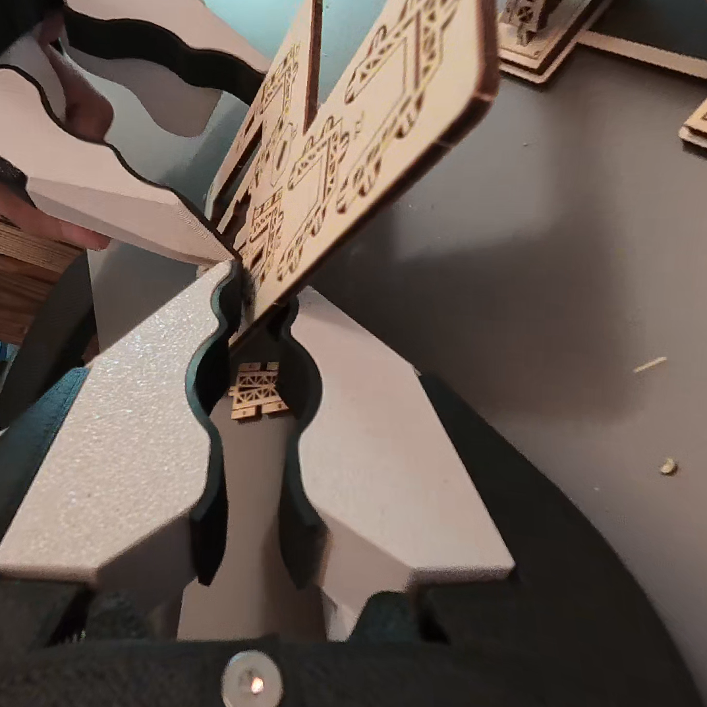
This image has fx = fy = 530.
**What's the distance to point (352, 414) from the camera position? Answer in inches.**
3.4 in.

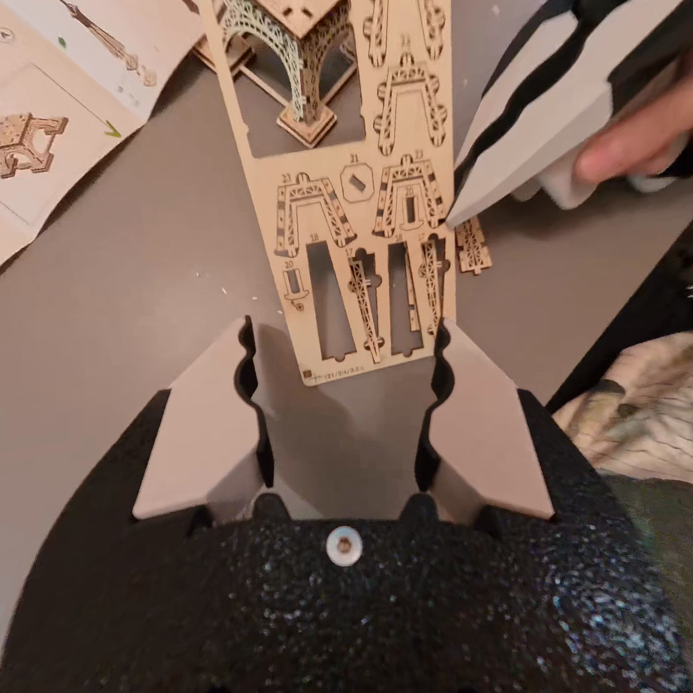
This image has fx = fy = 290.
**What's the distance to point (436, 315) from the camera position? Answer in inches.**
6.4 in.

